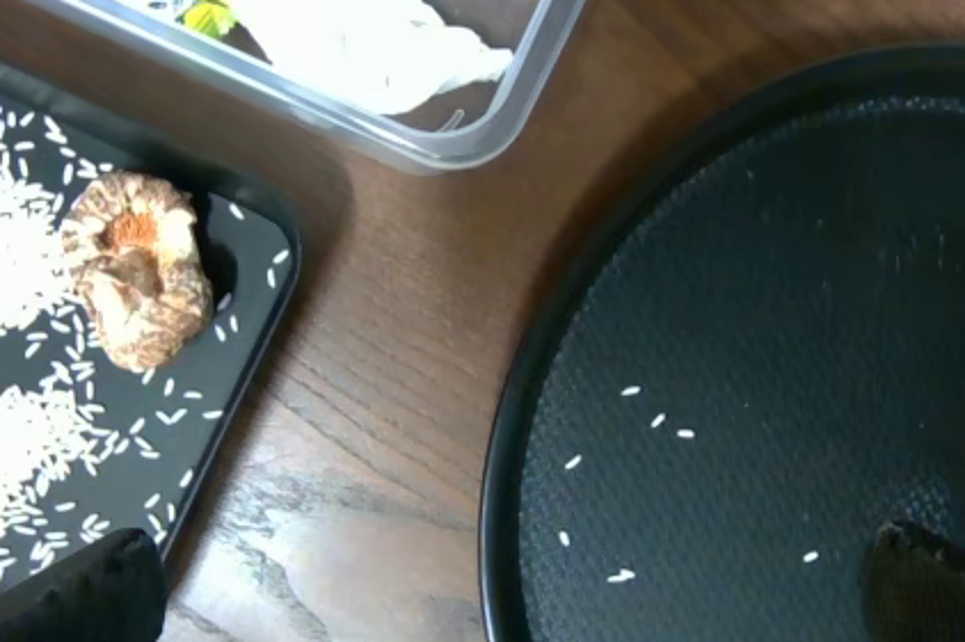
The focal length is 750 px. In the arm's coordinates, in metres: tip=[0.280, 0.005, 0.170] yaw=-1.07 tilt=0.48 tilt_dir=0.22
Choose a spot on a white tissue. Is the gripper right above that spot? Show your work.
White tissue: pixel (355, 39)
Going straight down, the gripper lands at: (441, 396)
Offset right in the image ≈ -0.031 m
Offset up in the image ≈ 0.121 m
Image right, in the arm's axes = (cos(yaw), sin(yaw)) = (cos(-1.07), sin(-1.07)) = (0.480, -0.877)
Image up, in the arm's axes = (-sin(yaw), cos(yaw)) = (0.877, 0.480)
Move = offset right × image right + offset up × image up = -0.031 × (0.480, -0.877) + 0.121 × (0.877, 0.480) = (0.091, 0.085) m
Target = tip + move = (0.280, 0.005) + (0.091, 0.085) = (0.371, 0.090) m
Distance to move = √(0.091² + 0.085²) = 0.125 m
Lined up (within 0.02 m)? 0.125 ≥ 0.02, so no
